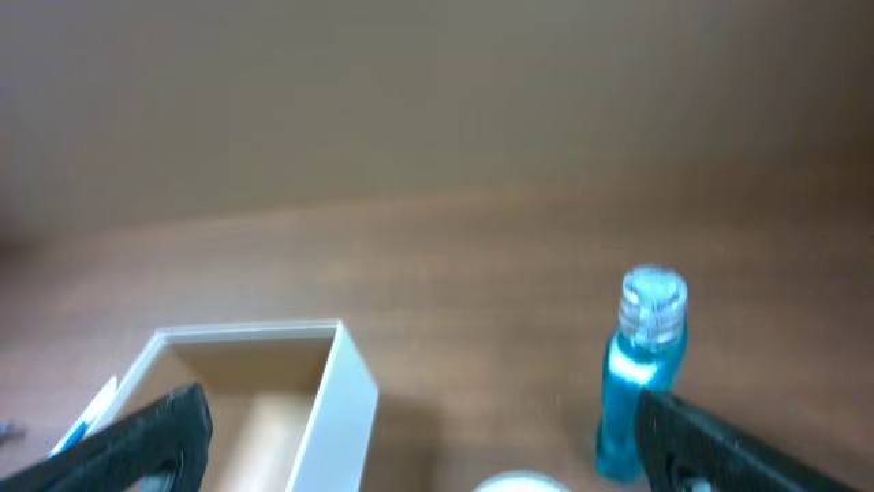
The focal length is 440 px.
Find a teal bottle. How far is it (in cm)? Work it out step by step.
Position in the image: (647, 340)
Edges: (603, 365), (672, 382)
Apparent size = √((672 − 603)² + (382 − 365)²) = 71 px
Actual size ≈ 3.8 cm
Distance from the camera = focal length × actual size / apparent size = 440 × 3.8 / 71 = 23.5 cm
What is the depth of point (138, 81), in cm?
60.2
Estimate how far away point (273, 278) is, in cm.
59.2
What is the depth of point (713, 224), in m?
0.492
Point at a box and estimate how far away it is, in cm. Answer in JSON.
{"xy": [280, 373], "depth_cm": 42.0}
